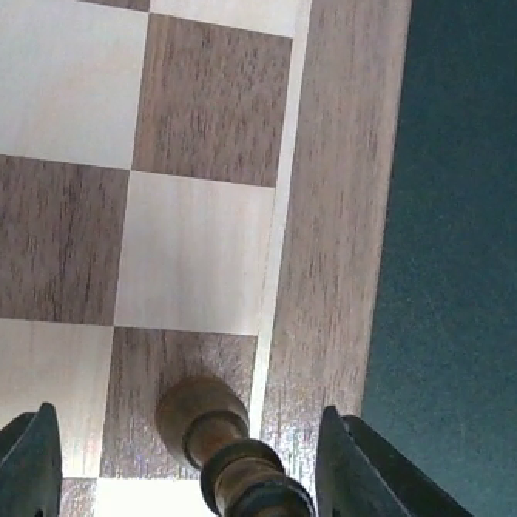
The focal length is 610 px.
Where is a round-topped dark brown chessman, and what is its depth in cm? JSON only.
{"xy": [266, 510], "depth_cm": 7.8}
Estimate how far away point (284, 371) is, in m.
0.127
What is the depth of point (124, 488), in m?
0.121
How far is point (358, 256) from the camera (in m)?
0.128
